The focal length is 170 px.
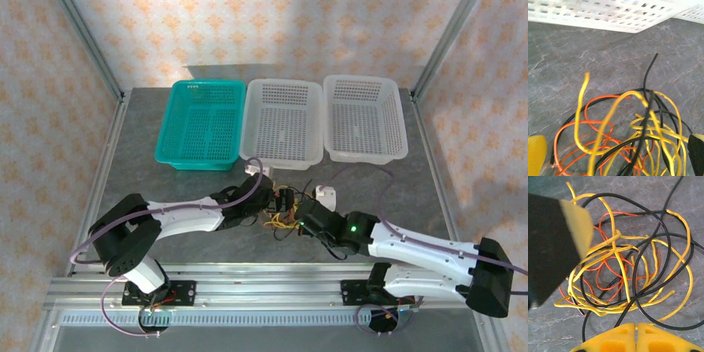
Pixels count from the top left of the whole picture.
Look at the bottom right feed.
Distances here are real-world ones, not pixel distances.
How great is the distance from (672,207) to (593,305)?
15.4cm

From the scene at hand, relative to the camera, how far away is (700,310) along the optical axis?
0.559ft

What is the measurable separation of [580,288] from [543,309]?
0.079 meters

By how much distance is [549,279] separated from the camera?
92mm

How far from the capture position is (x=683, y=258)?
7.28 inches

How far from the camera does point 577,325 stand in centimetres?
22.3

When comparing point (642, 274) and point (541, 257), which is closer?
point (541, 257)

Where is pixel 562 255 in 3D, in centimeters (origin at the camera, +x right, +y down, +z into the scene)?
(-2.9, -0.4, 9.6)

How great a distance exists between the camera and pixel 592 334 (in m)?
0.213

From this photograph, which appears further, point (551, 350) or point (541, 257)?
point (551, 350)

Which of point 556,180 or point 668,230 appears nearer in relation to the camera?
point 668,230

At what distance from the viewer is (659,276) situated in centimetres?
19.0

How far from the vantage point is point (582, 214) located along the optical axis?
0.114 metres

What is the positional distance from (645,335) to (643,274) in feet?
0.432

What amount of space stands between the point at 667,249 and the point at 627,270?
5.5cm

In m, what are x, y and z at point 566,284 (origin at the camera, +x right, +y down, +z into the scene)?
(-0.068, 0.029, 0.242)

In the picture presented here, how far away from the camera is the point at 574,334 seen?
223 mm
